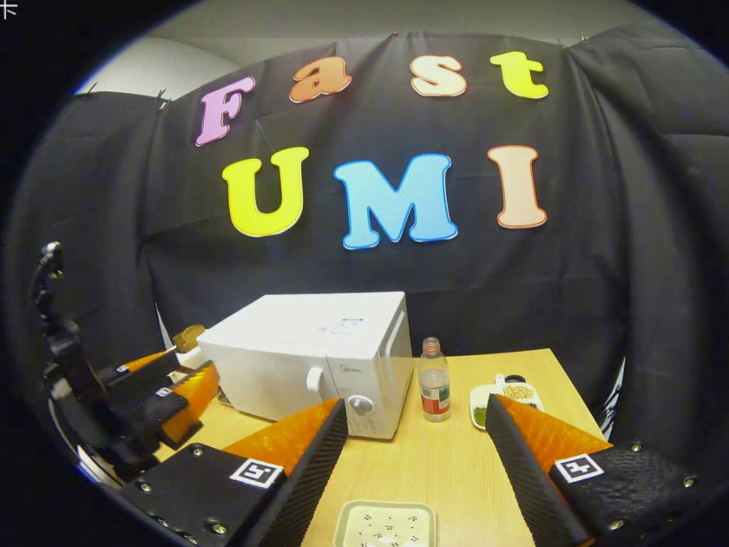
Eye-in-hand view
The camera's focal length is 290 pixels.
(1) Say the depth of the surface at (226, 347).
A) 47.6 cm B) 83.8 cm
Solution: A) 47.6 cm
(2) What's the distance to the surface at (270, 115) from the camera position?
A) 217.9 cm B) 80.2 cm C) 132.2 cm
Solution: B) 80.2 cm
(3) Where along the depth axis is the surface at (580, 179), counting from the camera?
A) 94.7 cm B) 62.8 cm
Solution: B) 62.8 cm
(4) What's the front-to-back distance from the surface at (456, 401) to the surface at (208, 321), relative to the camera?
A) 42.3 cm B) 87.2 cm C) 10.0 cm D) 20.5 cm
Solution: A) 42.3 cm
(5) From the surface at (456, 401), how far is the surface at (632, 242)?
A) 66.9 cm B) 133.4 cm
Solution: A) 66.9 cm
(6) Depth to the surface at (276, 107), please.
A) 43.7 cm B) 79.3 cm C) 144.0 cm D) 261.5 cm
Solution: B) 79.3 cm
